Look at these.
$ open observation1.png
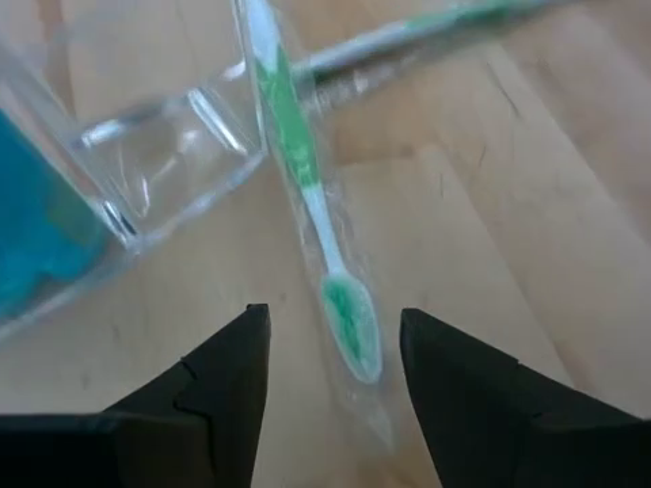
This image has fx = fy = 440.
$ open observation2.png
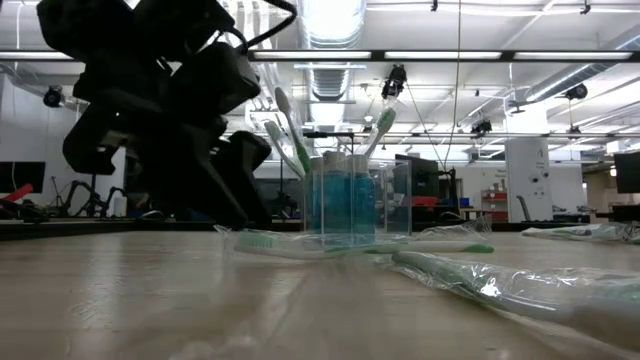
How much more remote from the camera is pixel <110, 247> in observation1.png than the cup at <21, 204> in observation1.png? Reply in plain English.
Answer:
I'd say 3.9 cm.
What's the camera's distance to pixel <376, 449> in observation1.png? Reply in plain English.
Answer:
It's about 12.1 cm away.
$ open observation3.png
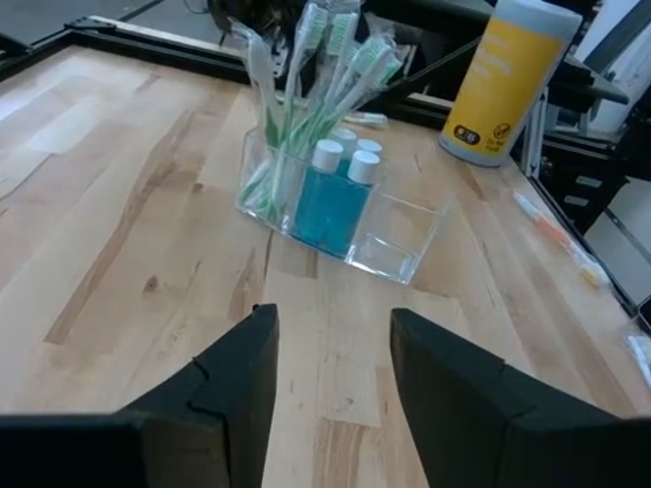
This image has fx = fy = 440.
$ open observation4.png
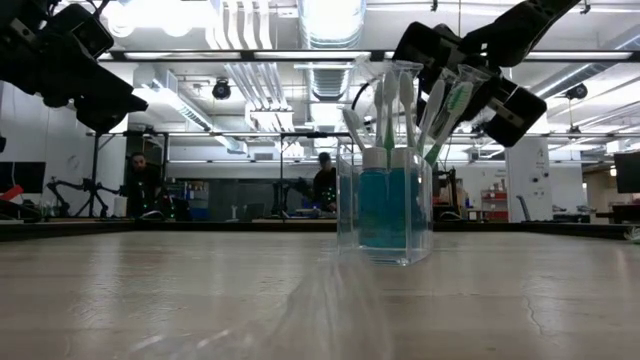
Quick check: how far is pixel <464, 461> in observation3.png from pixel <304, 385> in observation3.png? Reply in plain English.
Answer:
Approximately 19.5 cm.
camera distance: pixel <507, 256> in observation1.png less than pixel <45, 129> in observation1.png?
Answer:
yep
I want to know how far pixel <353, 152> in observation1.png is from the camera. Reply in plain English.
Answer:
It's roughly 16.4 cm from the lens.
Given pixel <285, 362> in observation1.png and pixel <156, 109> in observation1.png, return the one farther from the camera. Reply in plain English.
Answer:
That would be pixel <156, 109> in observation1.png.
